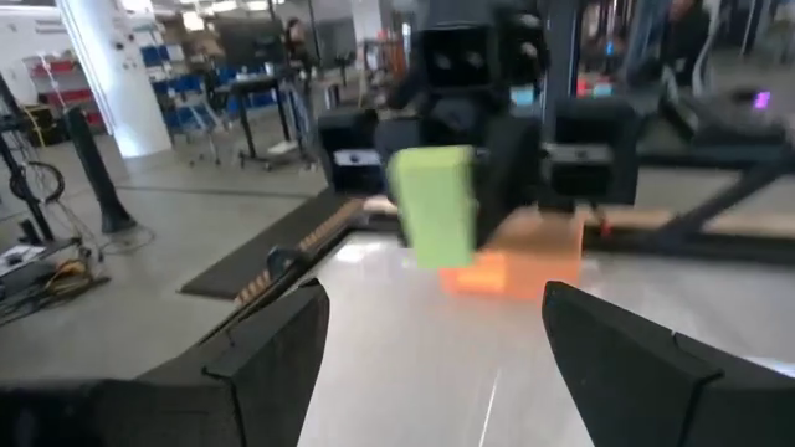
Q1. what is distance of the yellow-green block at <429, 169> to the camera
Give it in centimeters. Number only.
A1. 17

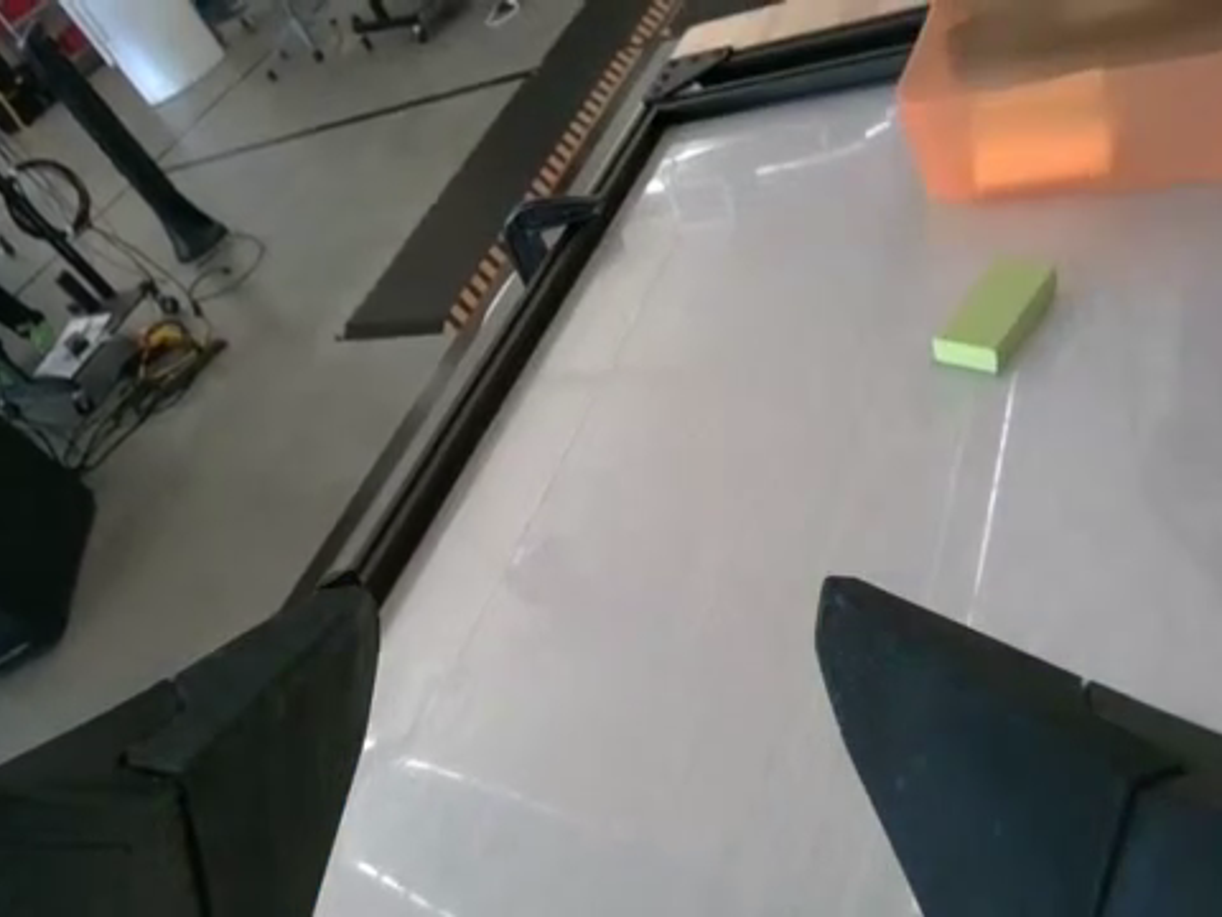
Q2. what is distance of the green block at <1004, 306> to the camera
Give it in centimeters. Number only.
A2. 38

